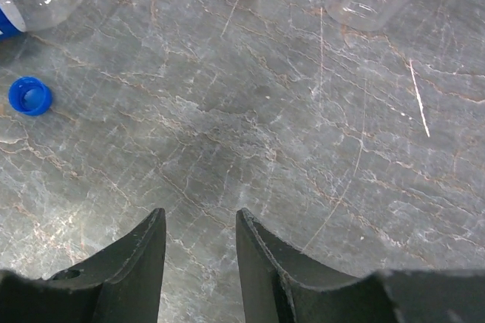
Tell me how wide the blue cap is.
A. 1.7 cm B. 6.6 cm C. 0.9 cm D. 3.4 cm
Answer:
D
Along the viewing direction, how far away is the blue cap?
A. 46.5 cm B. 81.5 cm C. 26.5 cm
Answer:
C
